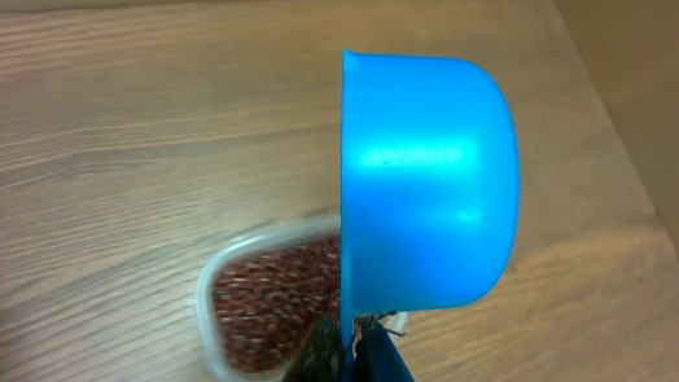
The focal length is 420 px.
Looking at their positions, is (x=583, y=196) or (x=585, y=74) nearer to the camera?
(x=583, y=196)

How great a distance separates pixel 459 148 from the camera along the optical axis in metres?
0.093

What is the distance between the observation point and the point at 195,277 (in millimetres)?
378

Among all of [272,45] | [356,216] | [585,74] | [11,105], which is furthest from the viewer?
[585,74]

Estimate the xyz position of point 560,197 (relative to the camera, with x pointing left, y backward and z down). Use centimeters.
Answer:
(-27.6, -50.9, 0.8)

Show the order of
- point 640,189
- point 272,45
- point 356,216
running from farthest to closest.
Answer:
point 640,189 → point 272,45 → point 356,216

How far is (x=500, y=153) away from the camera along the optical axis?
3.78 inches

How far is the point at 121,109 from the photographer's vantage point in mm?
406

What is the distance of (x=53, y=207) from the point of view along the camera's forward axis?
0.367 meters

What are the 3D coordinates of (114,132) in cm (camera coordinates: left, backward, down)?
(20.9, -39.9, -5.4)

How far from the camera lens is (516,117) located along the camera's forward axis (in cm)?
52.9

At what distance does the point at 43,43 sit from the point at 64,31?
0.071 ft

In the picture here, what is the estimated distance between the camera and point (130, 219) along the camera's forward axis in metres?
0.379

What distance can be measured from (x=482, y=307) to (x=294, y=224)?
233mm

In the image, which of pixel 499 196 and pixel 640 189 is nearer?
pixel 499 196

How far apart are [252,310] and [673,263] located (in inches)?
21.22

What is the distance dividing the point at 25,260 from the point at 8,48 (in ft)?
0.658

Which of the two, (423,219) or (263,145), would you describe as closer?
(423,219)

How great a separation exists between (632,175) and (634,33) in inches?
7.41

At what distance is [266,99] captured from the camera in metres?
0.448

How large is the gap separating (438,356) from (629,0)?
1.667 feet

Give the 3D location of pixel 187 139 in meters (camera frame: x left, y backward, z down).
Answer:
(0.147, -0.414, -0.050)

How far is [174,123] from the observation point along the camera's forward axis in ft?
1.363
